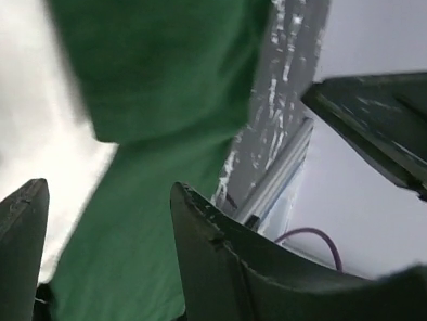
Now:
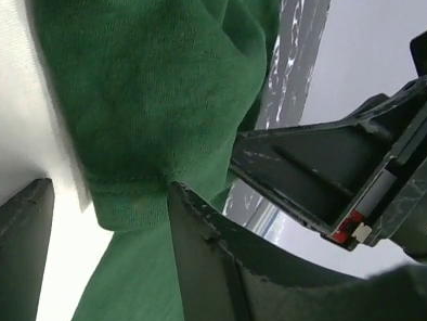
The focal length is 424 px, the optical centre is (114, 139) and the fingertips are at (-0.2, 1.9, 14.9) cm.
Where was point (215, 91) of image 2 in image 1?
[193, 3]
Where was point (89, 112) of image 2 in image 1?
[80, 24]
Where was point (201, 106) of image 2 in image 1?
[181, 18]
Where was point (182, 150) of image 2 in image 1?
[169, 62]
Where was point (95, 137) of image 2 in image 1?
[88, 48]
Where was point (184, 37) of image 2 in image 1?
out of view
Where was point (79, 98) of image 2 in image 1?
[70, 10]
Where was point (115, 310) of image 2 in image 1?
[118, 238]
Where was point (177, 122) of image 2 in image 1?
[161, 34]
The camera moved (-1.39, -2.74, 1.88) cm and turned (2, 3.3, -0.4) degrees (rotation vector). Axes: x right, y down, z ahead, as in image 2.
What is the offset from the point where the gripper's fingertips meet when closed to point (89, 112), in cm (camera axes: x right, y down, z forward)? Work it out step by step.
Same point in image 1: (80, 24)
Lens distortion: small
Without the rotation = (80, 24) rotated by (-2, -3.3, 0.4) degrees = (56, 39)
Disparity in y = 39 - 112 = -73 px
Pixels from centre = 39 - 139 = -100 px
Depth = (focal length × move down - pixels from centre × move ahead) / disparity = (424 × (-2.74) - (-100) × 1.88) / (-73) = (-1161.76 - (-188)) / (-73) = -973.76 / (-73) = 13.3 cm
Right of the camera = (x - centre x) × depth / focal length = (89 - 114) × 13.3 / 424 = -0.8 cm
Down from the camera = (y - centre y) × depth / focal length = (112 - 139) × 13.3 / 424 = -0.8 cm
From the fingertips = (right, down, depth) - fingertips = (-0.8, -0.8, 13.3) - (-0.2, 1.9, 14.9) = (-0.6, -2.7, -1.6) cm
Between the fingers? no
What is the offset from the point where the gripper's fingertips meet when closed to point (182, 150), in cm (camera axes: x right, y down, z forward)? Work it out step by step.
Same point in image 1: (169, 62)
Lens distortion: small
Without the rotation = (169, 62) rotated by (-2, -3.3, 0.4) degrees = (145, 78)
Disparity in y = 78 - 150 = -72 px
Pixels from centre = 78 - 139 = -61 px
Depth = (focal length × move down - pixels from centre × move ahead) / disparity = (424 × (-2.74) - (-61) × 1.88) / (-72) = (-1161.76 - (-114.68)) / (-72) = -1047.08 / (-72) = 14.5 cm
Right of the camera = (x - centre x) × depth / focal length = (182 - 114) × 14.5 / 424 = 2.3 cm
Down from the camera = (y - centre y) × depth / focal length = (150 - 139) × 14.5 / 424 = 0.4 cm
From the fingertips = (right, down, depth) - fingertips = (2.3, 0.4, 14.5) - (-0.2, 1.9, 14.9) = (2.5, -1.5, -0.4) cm
Between the fingers? maybe
